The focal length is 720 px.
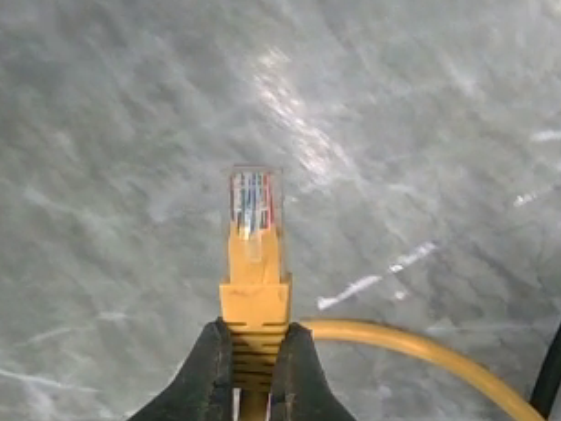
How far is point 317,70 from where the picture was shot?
21.7cm

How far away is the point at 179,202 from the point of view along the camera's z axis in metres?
0.239

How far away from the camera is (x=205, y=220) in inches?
9.32

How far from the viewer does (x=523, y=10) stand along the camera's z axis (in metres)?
0.195

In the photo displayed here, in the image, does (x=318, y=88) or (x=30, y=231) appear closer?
(x=318, y=88)

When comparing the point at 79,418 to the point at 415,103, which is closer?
the point at 415,103

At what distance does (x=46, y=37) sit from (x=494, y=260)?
0.165 metres

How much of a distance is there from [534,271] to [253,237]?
4.20 inches

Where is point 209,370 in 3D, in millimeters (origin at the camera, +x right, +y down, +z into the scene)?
(-11, 25, 112)

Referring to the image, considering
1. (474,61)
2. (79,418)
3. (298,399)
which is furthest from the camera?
(79,418)

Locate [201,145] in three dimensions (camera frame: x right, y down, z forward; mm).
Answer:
(-25, -21, 234)

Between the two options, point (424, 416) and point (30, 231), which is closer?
point (424, 416)

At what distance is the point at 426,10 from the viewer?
0.670 ft

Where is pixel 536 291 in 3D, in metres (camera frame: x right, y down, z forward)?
(0.073, 0.023, 0.203)

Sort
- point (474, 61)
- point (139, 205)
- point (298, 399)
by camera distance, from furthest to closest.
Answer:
point (139, 205)
point (474, 61)
point (298, 399)

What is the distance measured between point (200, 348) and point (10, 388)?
185mm

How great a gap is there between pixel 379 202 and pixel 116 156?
9.2 cm

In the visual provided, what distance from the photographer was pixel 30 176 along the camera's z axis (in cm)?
25.9

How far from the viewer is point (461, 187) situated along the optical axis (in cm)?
20.7

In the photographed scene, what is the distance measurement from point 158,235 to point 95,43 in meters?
0.067

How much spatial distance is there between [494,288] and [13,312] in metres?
0.175

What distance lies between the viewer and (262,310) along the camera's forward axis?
132 millimetres

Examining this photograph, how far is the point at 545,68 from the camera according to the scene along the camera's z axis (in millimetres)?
195
